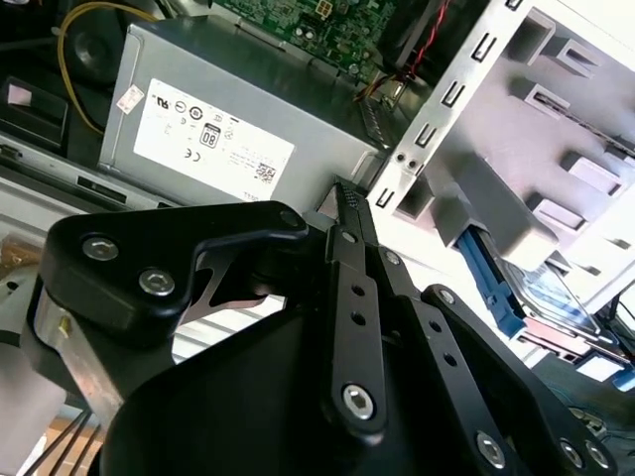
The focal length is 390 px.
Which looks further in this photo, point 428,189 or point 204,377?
point 428,189

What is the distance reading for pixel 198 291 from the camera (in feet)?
0.310

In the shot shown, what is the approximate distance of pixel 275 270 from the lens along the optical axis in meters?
0.110

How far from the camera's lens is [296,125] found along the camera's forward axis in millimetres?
201

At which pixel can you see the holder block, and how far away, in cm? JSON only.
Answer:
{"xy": [502, 216], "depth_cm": 27.5}

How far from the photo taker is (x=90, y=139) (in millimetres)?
250

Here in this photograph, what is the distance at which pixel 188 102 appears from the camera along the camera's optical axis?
0.196 m

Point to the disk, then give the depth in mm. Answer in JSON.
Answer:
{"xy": [556, 292], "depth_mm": 322}

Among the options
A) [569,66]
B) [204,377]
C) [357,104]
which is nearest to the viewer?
[204,377]

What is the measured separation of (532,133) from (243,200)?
27.5 centimetres

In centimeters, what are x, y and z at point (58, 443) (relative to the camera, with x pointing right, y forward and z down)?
(-28.1, 42.2, 22.6)

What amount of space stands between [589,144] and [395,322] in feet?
1.156

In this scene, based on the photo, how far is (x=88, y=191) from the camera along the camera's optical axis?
213 millimetres

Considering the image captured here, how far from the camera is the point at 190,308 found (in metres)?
0.092

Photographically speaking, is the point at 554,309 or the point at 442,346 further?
the point at 554,309

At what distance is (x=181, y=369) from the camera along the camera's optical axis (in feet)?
0.213

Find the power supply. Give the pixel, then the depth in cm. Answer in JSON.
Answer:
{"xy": [217, 129], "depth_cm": 20.3}

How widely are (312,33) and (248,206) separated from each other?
0.239m

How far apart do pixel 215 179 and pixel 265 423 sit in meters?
0.174

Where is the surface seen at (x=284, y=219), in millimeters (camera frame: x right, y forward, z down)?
(-9, 115, -5)
